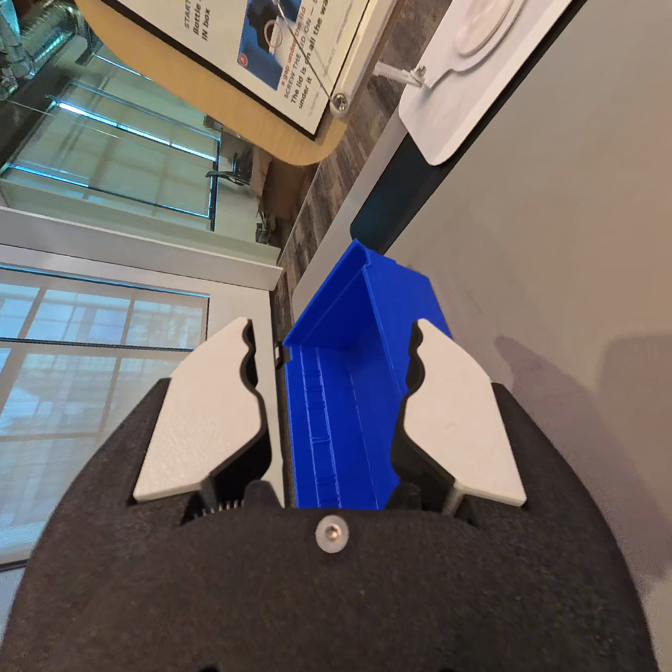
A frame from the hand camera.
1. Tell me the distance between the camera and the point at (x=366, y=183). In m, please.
about 0.45 m
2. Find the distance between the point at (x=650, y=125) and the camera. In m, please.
about 0.17 m
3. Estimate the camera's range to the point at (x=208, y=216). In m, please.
about 3.96 m
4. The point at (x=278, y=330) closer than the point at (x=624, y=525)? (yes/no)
no
